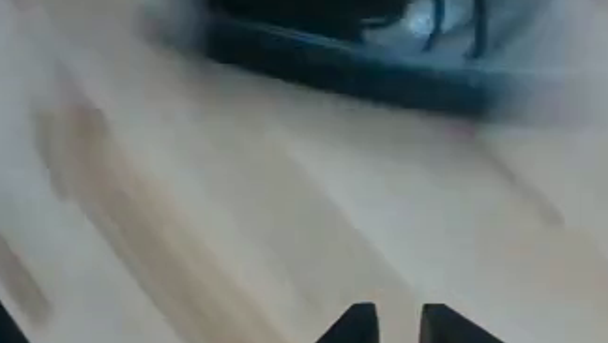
1. depth from camera for the spot at (188, 147)
Use cm. Number only.
21.2
2. Which of the spot at (156, 53) and the spot at (530, 160) is at the greater distance from the camera?
spot at (156, 53)
3. How far is the spot at (393, 36) from where the picture was taken? Use cm. Number only.
17.7
4. Depth of the spot at (145, 199) from the viewer? Use cm. Number only.
22.1
5. What's the length of the vector from the spot at (188, 147) to the spot at (603, 297)? Use cm. Number only.
13.8
6. Please compute the straight-line distance between the spot at (530, 160) and the spot at (229, 210). Use cm. Number only.
9.7
7. How far does the spot at (229, 210) lie from the point of view of this shot? Use cm. Number only.
20.5
8. For the log: distance between the spot at (156, 53) and the spot at (393, 36)? Use cm. Number only.
8.4
